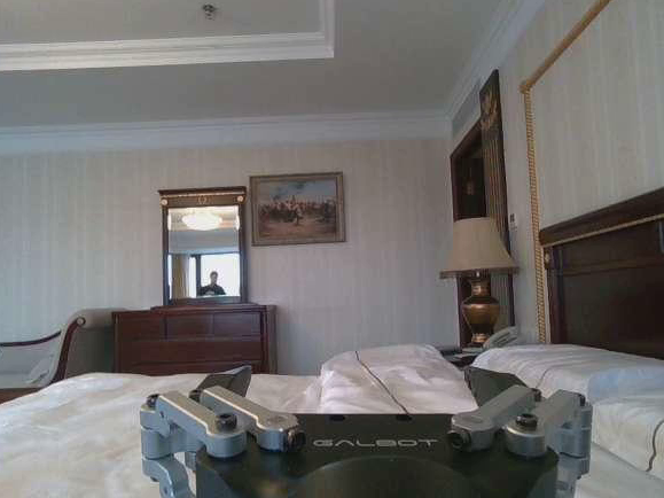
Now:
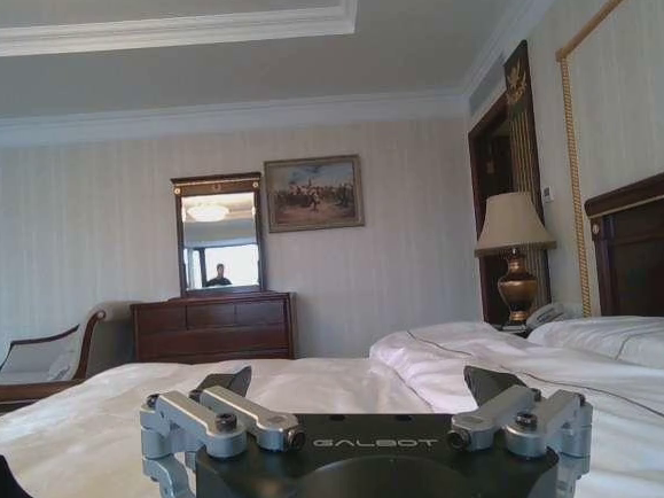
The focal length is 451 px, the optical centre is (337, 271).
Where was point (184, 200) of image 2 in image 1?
[170, 211]
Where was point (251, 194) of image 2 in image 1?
[236, 208]
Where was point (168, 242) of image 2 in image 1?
[153, 252]
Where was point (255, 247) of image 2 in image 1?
[238, 259]
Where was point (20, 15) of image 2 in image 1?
[12, 33]
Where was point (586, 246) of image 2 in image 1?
[542, 273]
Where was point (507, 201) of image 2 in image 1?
[471, 226]
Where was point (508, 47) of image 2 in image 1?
[484, 74]
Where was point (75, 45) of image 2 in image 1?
[65, 62]
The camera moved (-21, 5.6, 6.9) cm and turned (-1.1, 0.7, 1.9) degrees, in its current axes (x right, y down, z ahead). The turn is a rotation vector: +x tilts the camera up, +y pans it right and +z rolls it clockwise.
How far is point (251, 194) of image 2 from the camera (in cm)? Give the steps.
Same point in image 1: (236, 208)
Lens distortion: small
Without the rotation = (236, 208) rotated by (1.1, -0.7, -1.9) degrees = (228, 202)
Parallax in x = 228 - 251 = -23 px
Pixels from centre = 228 - 337 = -109 px
Depth = (focal length * move right - pixels from centre * move ahead) / parallax = (451 * (-21) - (-109) * 6.9) / (-23) = (-9471 - (-752.1)) / (-23) = -8718.9 / (-23) = 379.1 cm
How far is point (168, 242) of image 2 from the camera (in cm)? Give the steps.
Same point in image 1: (153, 252)
Lens distortion: small
Without the rotation = (153, 252) rotated by (1.1, -0.7, -1.9) degrees = (146, 249)
Parallax in x = 146 - 168 = -22 px
Pixels from centre = 146 - 337 = -191 px
Depth = (focal length * move right - pixels from centre * move ahead) / parallax = (451 * (-21) - (-191) * 6.9) / (-22) = (-9471 - (-1317.9)) / (-22) = -8153.1 / (-22) = 370.6 cm
